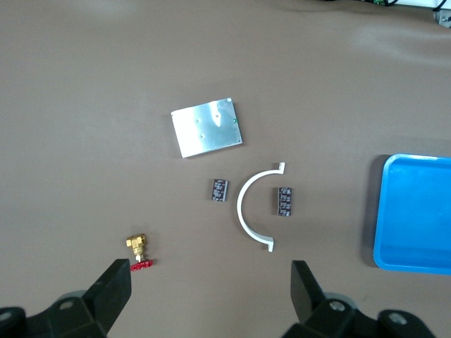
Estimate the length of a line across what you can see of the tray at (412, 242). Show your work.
Physical size ≈ 26.0 cm
Edge pixels: (411, 271), (419, 155)
Size in pixels = √((419 − 411)² + (271 − 155)²) = 116 px
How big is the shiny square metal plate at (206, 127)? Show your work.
Physical size ≈ 13.1 cm
Edge pixels: (176, 135), (237, 119)
Size in pixels = √((237 − 176)² + (135 − 119)²) = 63 px
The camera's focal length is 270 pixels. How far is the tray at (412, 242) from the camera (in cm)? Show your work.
Distance from the camera = focal length × physical size / size in pixels = 270 × 26.0 / 116 = 60.5 cm
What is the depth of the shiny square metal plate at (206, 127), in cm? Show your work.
Distance from the camera = focal length × physical size / size in pixels = 270 × 13.1 / 63 = 56.1 cm
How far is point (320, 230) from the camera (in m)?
0.63
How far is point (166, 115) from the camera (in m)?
0.61
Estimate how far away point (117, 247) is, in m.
0.62
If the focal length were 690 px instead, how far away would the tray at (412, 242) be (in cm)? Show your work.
Distance from the camera = focal length × physical size / size in pixels = 690 × 26.0 / 116 = 154.7 cm
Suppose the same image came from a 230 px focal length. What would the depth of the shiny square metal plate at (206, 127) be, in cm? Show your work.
Distance from the camera = focal length × physical size / size in pixels = 230 × 13.1 / 63 = 47.8 cm
